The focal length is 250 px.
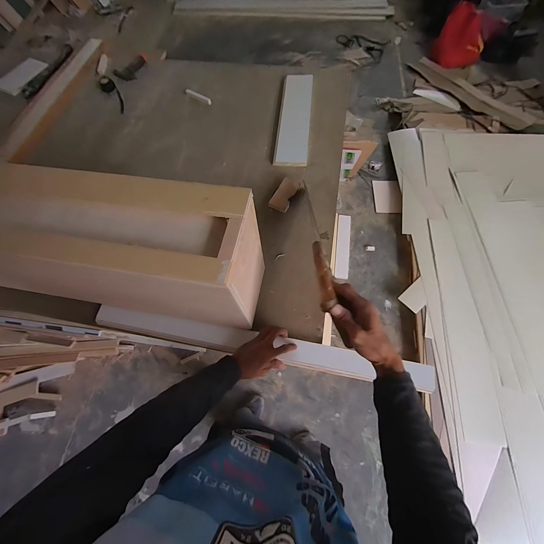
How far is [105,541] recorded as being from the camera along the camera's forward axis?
0.731 feet

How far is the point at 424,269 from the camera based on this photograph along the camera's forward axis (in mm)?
1439

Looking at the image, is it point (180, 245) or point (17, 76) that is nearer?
point (180, 245)

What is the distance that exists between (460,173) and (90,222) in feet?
6.99

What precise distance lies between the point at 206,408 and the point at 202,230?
1.119 ft

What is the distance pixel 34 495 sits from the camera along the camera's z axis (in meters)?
0.25

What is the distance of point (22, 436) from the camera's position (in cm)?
125.6

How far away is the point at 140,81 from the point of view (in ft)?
3.41

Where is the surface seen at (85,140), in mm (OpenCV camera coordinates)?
(-691, -486, 930)

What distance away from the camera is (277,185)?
32.89 inches

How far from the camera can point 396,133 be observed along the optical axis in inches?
71.81

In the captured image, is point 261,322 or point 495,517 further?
point 495,517

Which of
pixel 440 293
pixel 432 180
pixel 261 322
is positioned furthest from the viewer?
pixel 432 180

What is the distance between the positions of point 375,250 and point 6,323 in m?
2.17

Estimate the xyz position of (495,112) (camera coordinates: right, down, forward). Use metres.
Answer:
(1.694, -1.211, 1.902)

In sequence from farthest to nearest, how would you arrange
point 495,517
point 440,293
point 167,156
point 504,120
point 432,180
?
point 504,120
point 432,180
point 440,293
point 495,517
point 167,156

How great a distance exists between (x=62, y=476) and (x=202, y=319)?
547 mm

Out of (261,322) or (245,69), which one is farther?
(245,69)

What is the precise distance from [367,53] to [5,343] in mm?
3293

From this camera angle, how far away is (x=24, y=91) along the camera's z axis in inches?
40.12

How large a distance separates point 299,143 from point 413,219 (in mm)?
1067

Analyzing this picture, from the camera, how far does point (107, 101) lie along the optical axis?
0.99 m

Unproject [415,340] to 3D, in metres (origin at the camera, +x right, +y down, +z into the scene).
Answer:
(0.760, 0.362, 1.330)
